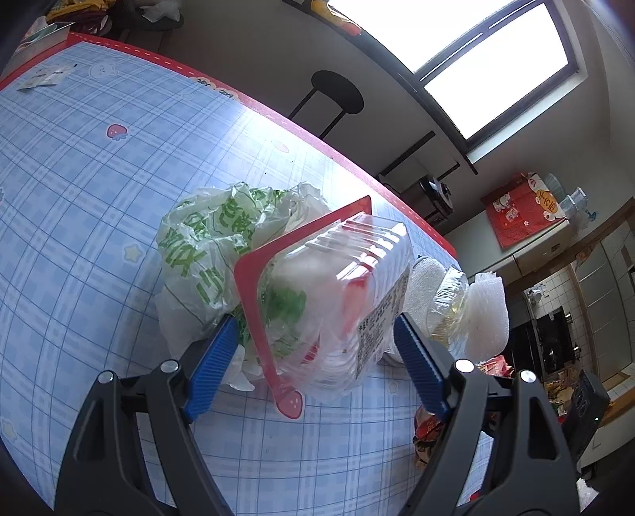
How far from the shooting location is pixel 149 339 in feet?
0.418

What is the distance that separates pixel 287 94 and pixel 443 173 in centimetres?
111.3

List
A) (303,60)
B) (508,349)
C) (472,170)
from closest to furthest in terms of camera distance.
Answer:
(303,60), (472,170), (508,349)

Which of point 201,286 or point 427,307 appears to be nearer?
point 201,286

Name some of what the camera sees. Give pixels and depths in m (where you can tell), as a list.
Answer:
- clear plastic tray [333,294]
- white-and-green plastic bag [206,254]: 0.106 m

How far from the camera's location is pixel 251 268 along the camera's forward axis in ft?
0.325

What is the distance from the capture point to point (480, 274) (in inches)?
10.94

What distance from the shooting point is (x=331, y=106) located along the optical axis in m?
1.047

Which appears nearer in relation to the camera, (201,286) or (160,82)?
(201,286)

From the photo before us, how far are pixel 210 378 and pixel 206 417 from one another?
0.089 m

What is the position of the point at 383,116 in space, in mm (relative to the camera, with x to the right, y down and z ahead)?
(339, -721, 1102)

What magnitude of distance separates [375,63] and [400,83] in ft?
0.543

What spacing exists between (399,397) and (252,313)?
23.5 centimetres

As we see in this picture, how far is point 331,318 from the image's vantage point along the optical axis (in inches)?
4.25

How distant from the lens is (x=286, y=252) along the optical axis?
0.382 feet

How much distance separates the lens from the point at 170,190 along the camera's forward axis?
0.615 feet

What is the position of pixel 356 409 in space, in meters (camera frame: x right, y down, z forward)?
(0.037, 0.150, 0.201)

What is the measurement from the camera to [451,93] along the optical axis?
3.541ft
